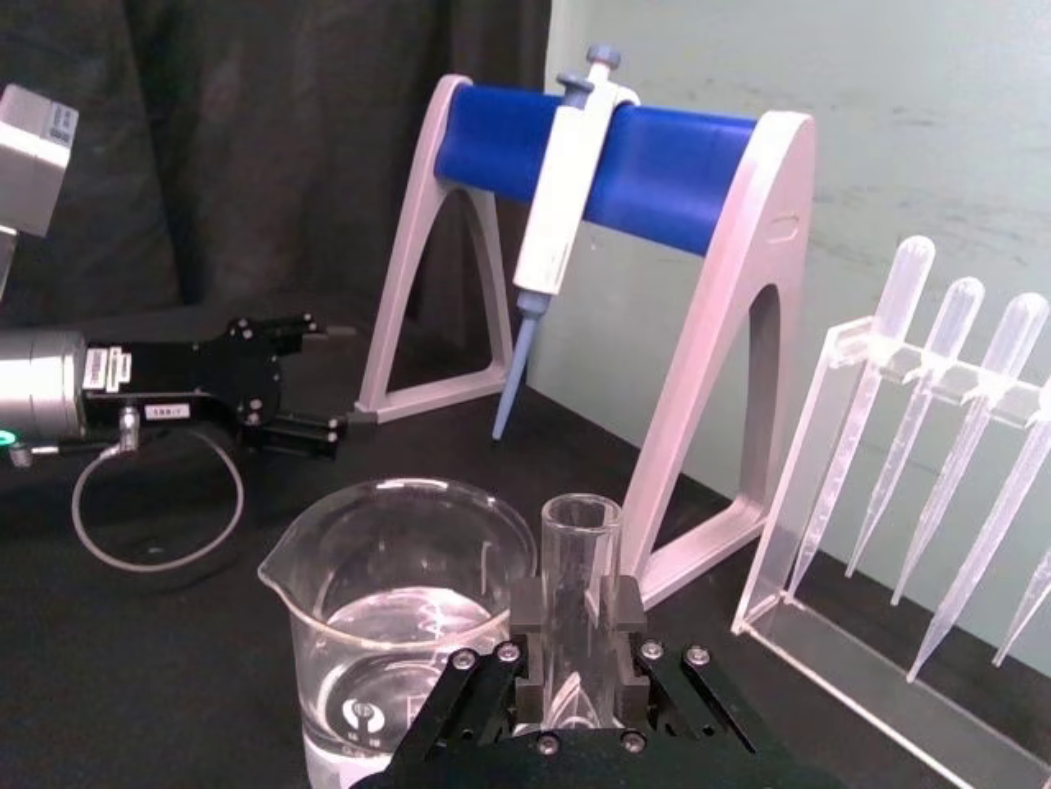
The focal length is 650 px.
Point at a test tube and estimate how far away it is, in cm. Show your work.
Pixel: (582, 549)
Opposite edges: (546, 611), (608, 611)
Size in the image = 608 - 546 = 62 px
True size ≈ 1.4 cm
Distance = focal length · true size / size in the image = 650 · 1.4 / 62 = 14.7 cm
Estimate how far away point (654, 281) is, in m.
0.849
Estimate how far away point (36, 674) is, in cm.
31.5
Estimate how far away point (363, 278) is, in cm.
85.7
